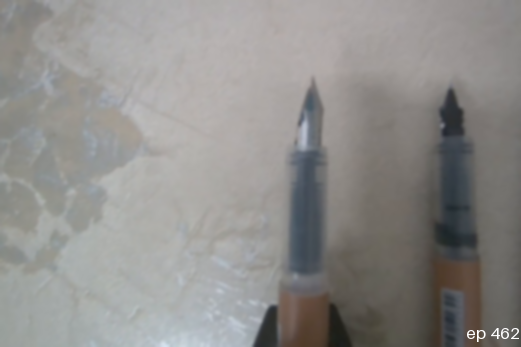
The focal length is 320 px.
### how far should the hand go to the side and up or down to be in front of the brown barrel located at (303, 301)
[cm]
0.1 cm right; 2.9 cm up

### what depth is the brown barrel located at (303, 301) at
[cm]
6.8 cm

